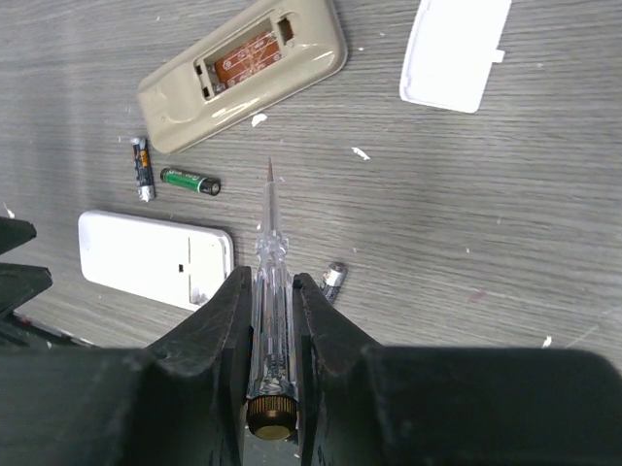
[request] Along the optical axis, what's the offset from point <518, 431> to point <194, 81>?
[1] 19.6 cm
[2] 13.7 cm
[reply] 1
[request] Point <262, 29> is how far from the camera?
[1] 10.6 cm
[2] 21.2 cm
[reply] 2
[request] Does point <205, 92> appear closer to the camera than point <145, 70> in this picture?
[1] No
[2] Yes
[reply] 2
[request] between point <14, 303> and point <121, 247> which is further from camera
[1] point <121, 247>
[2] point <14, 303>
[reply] 1
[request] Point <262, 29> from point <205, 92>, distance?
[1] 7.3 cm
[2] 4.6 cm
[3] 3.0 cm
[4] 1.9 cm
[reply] 2
